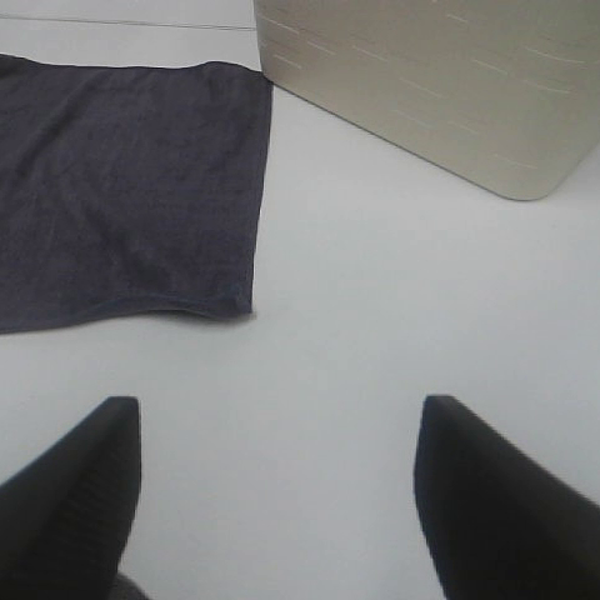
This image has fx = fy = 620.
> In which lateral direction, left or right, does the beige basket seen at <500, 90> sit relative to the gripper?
Right.
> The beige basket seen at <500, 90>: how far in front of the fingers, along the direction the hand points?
14.4 inches.
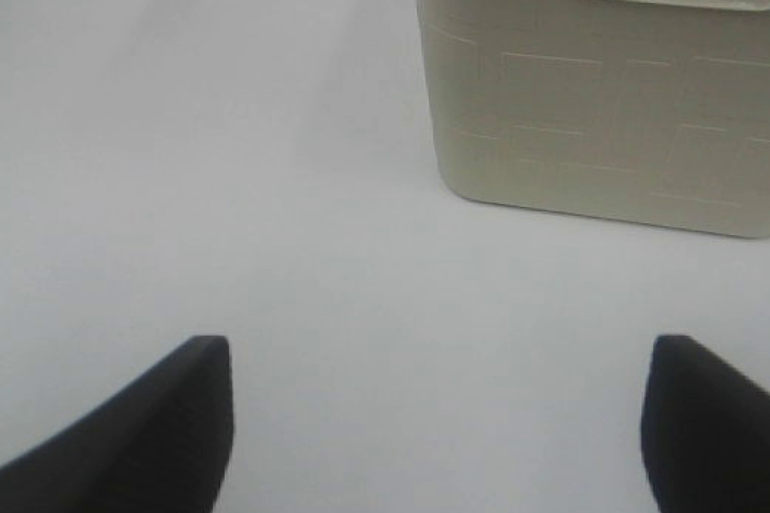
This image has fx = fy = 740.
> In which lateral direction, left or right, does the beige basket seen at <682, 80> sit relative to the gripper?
Right.
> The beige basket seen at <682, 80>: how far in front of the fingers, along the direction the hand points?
9.1 inches.
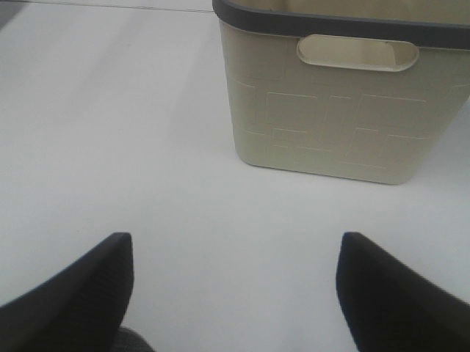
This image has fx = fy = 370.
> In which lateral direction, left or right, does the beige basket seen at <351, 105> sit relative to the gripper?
Right.
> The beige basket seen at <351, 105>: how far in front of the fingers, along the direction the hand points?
9.1 inches.
